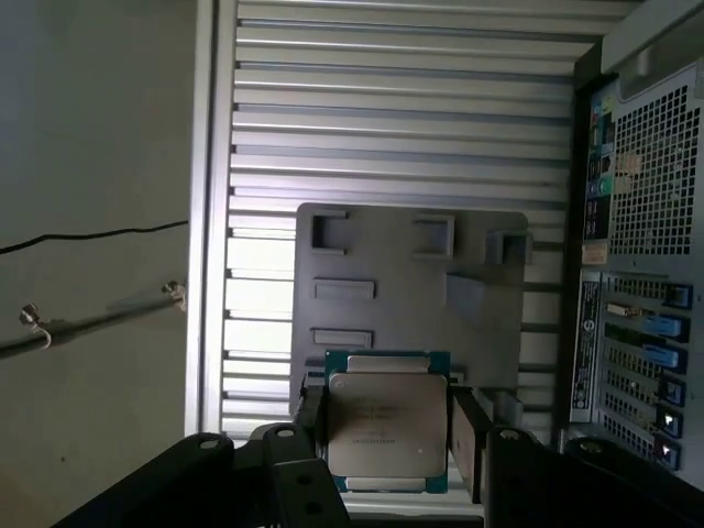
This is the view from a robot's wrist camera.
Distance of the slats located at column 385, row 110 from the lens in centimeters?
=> Its depth is about 41.3 centimeters.
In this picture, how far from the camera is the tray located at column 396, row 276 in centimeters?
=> Its depth is about 41.1 centimeters.
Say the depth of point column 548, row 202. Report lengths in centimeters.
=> 41.4 centimeters, roughly.
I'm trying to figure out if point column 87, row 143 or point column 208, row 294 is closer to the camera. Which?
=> Going with point column 208, row 294.
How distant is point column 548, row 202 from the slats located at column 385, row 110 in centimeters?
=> Estimated: 17.9 centimeters.
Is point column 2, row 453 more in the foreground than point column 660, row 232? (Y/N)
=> N.
